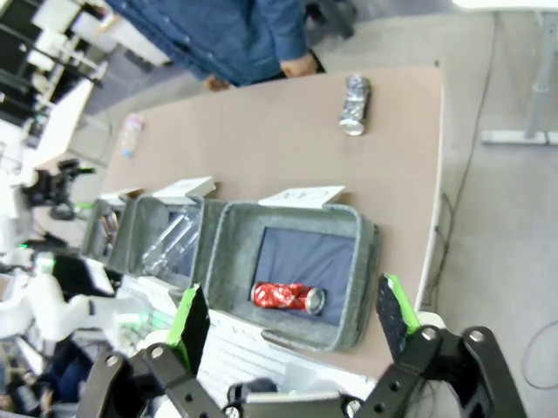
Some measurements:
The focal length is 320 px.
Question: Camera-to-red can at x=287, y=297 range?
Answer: Approximately 54.9 cm.

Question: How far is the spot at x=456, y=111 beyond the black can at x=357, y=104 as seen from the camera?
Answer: Approximately 75.2 cm.

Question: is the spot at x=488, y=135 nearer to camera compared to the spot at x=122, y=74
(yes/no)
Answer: Yes.

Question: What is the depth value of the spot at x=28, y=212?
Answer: Approximately 55.1 cm.

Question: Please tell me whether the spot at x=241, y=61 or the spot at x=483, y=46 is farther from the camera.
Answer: The spot at x=483, y=46.

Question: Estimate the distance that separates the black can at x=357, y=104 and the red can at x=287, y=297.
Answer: Approximately 38.6 cm.

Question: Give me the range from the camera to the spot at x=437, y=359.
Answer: Approximately 8.8 cm.

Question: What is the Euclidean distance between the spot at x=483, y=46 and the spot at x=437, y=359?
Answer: Approximately 185.3 cm.

